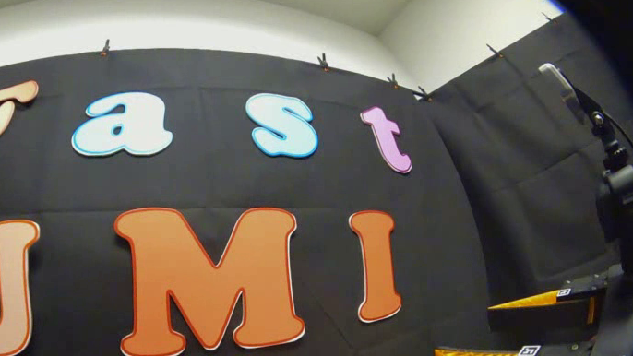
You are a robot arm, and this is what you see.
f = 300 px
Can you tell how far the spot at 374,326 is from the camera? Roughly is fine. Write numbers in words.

Six hundred forty-seven millimetres

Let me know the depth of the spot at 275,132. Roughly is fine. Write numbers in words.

Seven hundred fifty-nine millimetres

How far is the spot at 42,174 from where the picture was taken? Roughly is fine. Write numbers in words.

Four hundred millimetres

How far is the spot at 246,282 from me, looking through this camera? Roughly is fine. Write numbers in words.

Five hundred twenty-four millimetres

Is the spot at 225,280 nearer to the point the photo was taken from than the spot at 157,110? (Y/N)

Y

